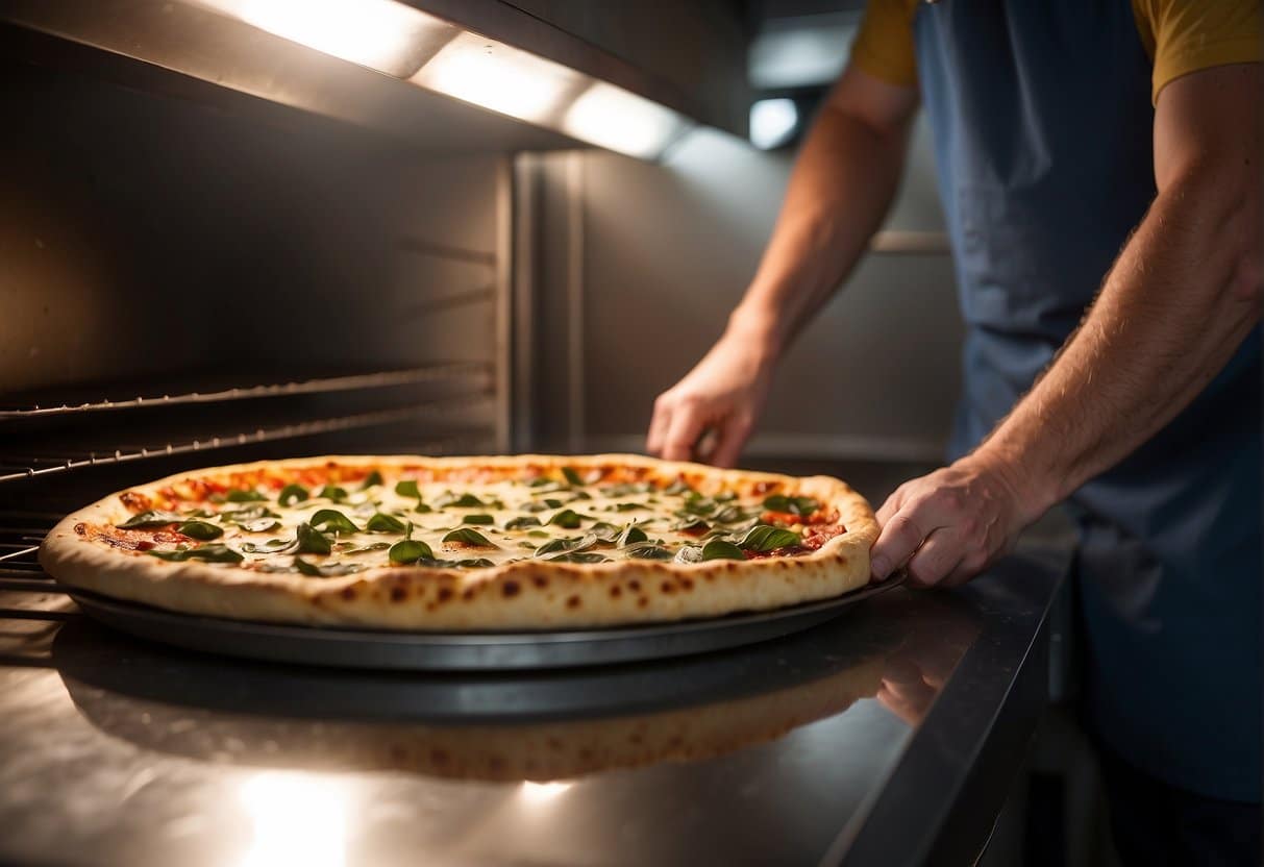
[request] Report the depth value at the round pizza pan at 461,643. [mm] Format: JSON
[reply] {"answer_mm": 907}
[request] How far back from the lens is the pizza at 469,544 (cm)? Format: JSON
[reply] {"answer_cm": 109.3}
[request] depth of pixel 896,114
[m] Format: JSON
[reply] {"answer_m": 1.558}
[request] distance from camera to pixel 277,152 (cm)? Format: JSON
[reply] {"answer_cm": 151.5}
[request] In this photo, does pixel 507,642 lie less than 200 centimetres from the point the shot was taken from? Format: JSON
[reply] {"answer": true}
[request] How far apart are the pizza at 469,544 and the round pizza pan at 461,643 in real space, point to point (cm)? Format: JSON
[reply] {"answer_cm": 18.9}
